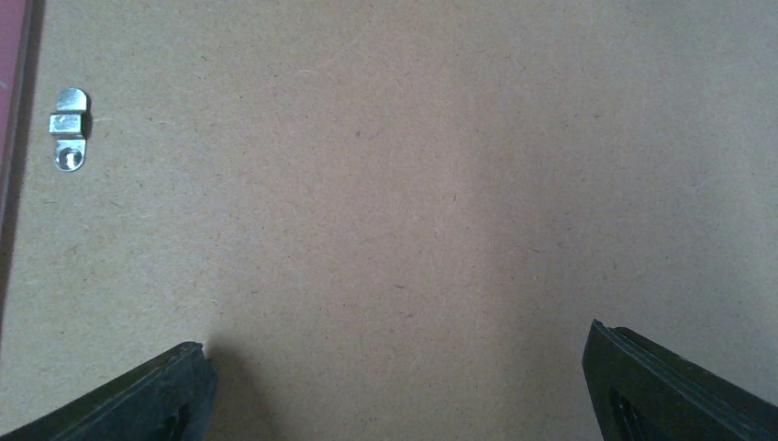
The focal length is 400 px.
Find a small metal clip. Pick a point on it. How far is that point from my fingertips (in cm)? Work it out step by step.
Where the fingertips would meet: at (398, 364), depth ≈ 9.5 cm
Small metal clip: at (69, 121), depth ≈ 11.2 cm
Forward = object depth - fingertip depth = 11.2 - 9.5 = 1.7 cm
Right of the fingertips ≈ -9.5 cm
Down from the fingertips ≈ -6.3 cm
Straight-line distance = √(forward² + right² + down²) = √(1.7² + (-9.5)² + (-6.3)²) = 11.5 cm
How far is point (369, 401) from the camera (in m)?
0.106
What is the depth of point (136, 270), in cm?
10.8
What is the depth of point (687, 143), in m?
0.126
